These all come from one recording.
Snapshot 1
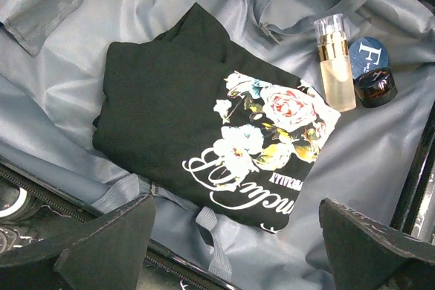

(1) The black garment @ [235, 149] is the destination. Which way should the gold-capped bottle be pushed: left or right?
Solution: left
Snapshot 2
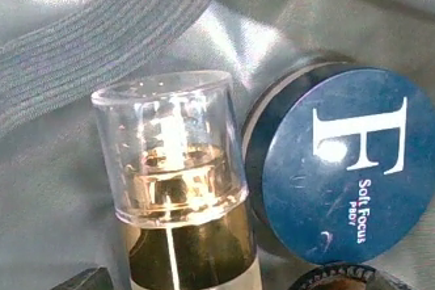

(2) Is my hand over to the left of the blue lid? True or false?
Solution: true
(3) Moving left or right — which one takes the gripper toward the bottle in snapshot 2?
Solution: left
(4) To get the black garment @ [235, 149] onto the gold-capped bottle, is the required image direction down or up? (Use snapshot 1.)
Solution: up
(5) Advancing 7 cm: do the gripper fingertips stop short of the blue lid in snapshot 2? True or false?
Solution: false
